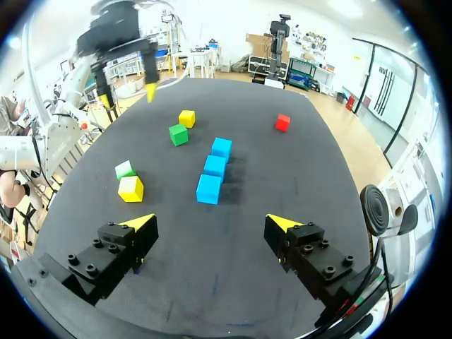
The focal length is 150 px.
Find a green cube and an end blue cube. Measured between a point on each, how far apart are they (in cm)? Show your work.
Green cube: pixel (178, 131), depth ≈ 28.3 cm
End blue cube: pixel (209, 185), depth ≈ 20.1 cm
Offset in the image plane ≈ 11.4 cm
Depth offset = 28.3 − 20.1 = 8.2 cm
Total distance = √(offset in the image plane² + depth offset²) = √(11.4² + 8.2²) = 14.0 cm
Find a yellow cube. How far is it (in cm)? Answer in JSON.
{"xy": [131, 190], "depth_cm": 18.8}
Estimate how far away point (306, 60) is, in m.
2.822
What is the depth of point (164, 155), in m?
0.278
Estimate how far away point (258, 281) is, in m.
0.138
